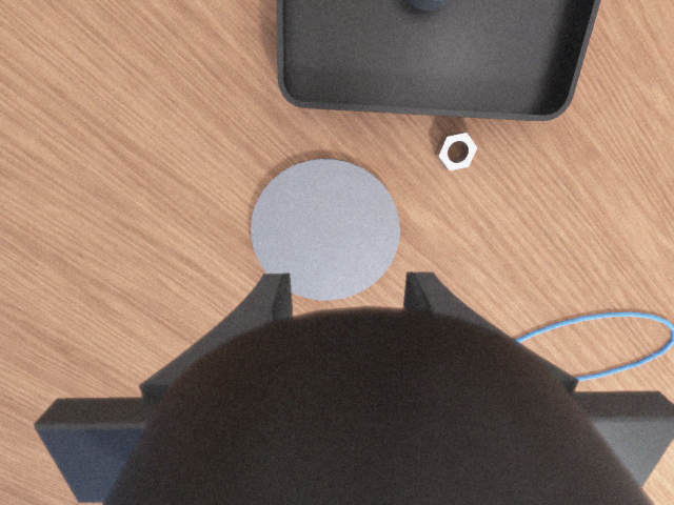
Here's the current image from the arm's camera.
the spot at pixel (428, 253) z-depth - 22.9 centimeters.
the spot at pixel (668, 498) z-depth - 33.9 centimeters.
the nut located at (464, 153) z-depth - 19.9 centimeters.
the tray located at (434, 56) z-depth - 18.2 centimeters.
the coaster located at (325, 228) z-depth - 21.5 centimeters.
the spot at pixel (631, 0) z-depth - 17.7 centimeters.
